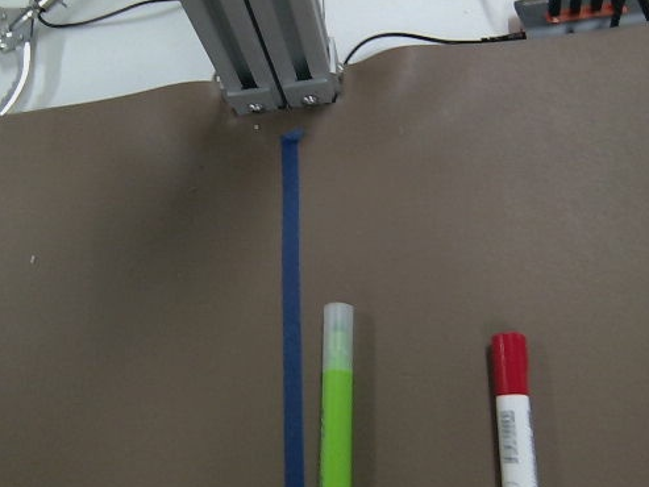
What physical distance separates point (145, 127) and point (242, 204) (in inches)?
3.58

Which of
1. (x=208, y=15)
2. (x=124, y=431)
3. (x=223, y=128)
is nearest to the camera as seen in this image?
(x=208, y=15)

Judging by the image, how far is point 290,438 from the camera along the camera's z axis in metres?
0.31

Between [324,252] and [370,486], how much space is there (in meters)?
0.13

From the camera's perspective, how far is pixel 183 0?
29.8 centimetres

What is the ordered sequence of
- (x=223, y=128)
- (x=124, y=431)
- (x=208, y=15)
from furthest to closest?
(x=223, y=128) > (x=124, y=431) > (x=208, y=15)

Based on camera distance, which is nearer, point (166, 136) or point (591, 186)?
point (591, 186)

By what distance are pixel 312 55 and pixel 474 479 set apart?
0.773 feet

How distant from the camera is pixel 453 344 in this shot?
312mm

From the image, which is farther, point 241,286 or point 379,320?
point 241,286

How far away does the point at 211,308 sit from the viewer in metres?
0.34

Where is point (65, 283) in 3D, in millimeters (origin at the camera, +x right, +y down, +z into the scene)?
(-156, 24, 367)

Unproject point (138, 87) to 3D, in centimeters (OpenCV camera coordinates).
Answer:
(-16.4, -13.8, 54.6)

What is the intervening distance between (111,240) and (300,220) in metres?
0.12

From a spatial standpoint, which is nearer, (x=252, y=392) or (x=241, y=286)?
(x=252, y=392)

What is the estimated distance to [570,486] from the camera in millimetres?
278

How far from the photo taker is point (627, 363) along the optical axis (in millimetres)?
293

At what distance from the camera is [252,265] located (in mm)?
349

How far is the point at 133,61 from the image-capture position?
22.01 inches

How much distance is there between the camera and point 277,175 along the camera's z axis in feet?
1.20

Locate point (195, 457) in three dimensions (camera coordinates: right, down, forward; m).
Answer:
(-0.068, 0.112, 0.315)

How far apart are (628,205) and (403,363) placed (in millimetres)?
147

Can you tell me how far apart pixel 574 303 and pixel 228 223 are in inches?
7.77
